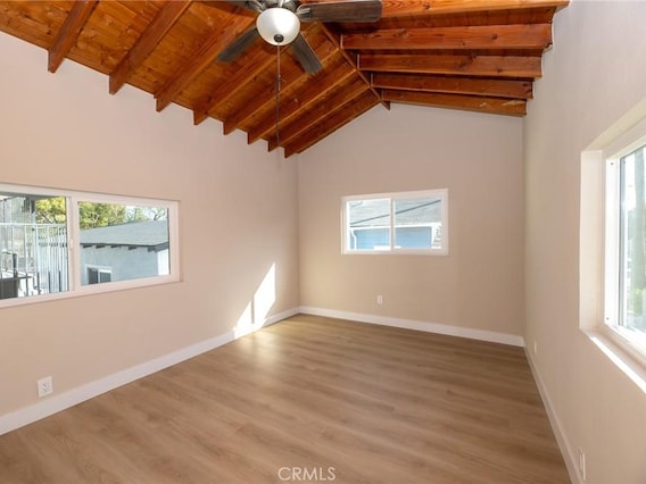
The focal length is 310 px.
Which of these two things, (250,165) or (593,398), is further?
(250,165)

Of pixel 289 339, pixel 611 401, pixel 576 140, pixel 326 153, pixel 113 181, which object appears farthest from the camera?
pixel 326 153

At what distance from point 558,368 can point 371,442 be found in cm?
138

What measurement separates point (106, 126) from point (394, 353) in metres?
3.84

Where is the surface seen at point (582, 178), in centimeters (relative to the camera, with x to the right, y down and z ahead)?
(135, -33, 169)

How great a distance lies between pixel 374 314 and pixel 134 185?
3693 mm

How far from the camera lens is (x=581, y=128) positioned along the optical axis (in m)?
1.69

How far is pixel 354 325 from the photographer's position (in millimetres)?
4846

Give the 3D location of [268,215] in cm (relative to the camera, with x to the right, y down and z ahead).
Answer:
(-87, -42, 489)

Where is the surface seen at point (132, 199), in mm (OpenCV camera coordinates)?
(-1954, -437, 3091)

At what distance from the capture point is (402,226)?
473 centimetres

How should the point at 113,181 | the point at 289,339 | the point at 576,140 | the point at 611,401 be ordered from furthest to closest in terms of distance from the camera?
the point at 289,339 → the point at 113,181 → the point at 576,140 → the point at 611,401

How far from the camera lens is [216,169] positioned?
3.98 metres

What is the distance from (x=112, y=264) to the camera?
2.96 meters

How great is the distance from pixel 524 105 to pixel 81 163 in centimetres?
438

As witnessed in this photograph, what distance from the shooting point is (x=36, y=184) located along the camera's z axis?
7.71ft

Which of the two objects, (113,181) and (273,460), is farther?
(113,181)

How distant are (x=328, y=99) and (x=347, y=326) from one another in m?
3.30

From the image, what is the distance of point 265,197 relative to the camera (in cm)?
482

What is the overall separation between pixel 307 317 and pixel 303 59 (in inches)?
156

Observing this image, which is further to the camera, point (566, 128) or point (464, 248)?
point (464, 248)

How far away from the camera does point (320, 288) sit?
5.41m

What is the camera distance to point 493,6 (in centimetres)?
209
